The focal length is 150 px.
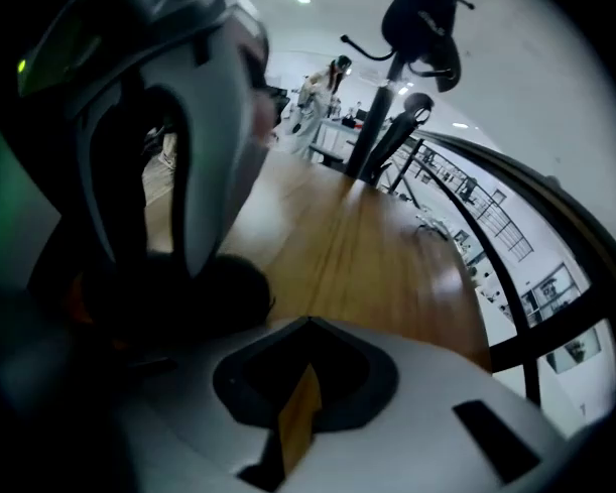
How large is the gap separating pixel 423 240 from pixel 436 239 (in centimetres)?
5.4

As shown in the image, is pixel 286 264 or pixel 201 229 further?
pixel 286 264

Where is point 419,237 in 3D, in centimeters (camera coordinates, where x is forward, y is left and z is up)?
(26.5, -22.6, 1.7)

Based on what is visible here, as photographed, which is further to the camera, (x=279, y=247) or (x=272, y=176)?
(x=272, y=176)

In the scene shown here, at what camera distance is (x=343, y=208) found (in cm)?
26.3

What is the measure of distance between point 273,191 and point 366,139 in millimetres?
297

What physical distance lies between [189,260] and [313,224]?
0.17 meters

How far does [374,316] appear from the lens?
14.6 centimetres

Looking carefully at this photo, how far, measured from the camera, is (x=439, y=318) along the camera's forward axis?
0.513 feet

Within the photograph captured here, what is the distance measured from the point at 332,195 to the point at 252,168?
240 millimetres

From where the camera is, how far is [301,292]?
14.8 cm

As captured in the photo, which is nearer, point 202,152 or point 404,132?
point 202,152

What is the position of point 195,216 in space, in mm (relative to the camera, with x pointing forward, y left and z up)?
(63, 55, 14)

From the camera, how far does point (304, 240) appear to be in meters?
0.19

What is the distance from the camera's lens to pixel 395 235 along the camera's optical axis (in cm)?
24.7

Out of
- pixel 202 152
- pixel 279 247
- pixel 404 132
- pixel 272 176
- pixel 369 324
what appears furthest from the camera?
pixel 404 132

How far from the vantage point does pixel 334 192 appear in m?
0.30

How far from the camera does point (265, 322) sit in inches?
4.81

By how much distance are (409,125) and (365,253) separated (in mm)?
981

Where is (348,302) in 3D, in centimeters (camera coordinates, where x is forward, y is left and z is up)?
(15.1, -4.2, -5.9)

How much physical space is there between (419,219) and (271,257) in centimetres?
35.0

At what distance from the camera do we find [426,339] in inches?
5.34

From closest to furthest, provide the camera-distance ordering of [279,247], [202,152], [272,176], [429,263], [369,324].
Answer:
1. [202,152]
2. [369,324]
3. [279,247]
4. [429,263]
5. [272,176]
